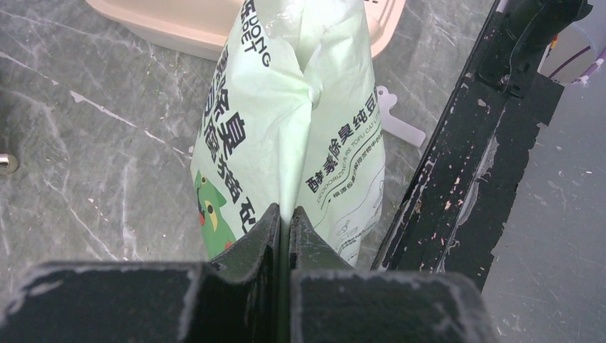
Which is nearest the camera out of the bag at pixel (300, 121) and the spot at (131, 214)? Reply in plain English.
It's the bag at pixel (300, 121).
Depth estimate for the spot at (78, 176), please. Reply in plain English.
Maybe 36.6 cm.
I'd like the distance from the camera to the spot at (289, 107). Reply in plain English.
14.8 cm, roughly.
